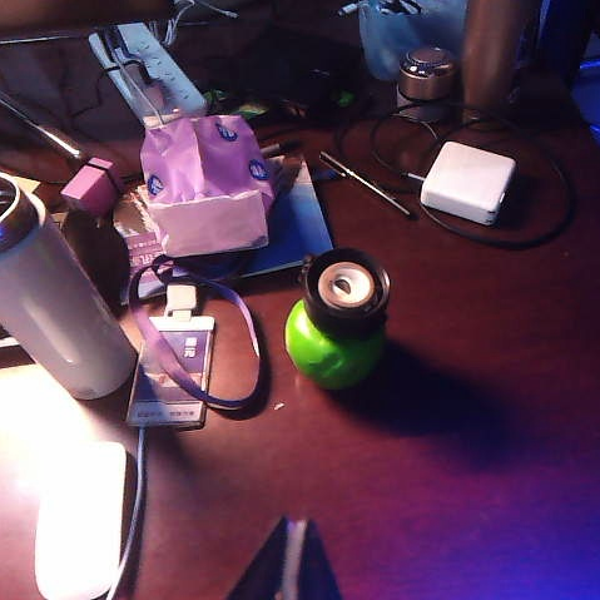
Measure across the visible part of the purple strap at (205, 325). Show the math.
Actual span ≈ 9.5 cm
Edge pixels: (163, 368), (236, 294)
Span in pixels = √((236 − 163)² + (368 − 294)²) = 104 px
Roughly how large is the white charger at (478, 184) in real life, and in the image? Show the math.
Actual span ≈ 7.9 cm
Edge pixels: (430, 169), (504, 193)
Span in pixels = √((504 − 430)² + (193 − 169)²) = 78 px
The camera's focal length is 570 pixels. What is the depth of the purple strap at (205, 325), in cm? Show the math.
Depth = focal length × actual span ÷ span in pixels = 570 × 9.5 ÷ 104 = 52.1 cm
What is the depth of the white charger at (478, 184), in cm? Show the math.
Depth = focal length × actual span ÷ span in pixels = 570 × 7.9 ÷ 78 = 57.7 cm
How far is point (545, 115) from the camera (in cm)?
68.5
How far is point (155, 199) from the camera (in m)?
0.502
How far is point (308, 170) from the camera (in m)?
0.633
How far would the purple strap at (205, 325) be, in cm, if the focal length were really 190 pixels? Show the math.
Depth = focal length × actual span ÷ span in pixels = 190 × 9.5 ÷ 104 = 17.4 cm
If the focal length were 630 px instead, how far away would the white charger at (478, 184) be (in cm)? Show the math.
Depth = focal length × actual span ÷ span in pixels = 630 × 7.9 ÷ 78 = 63.8 cm
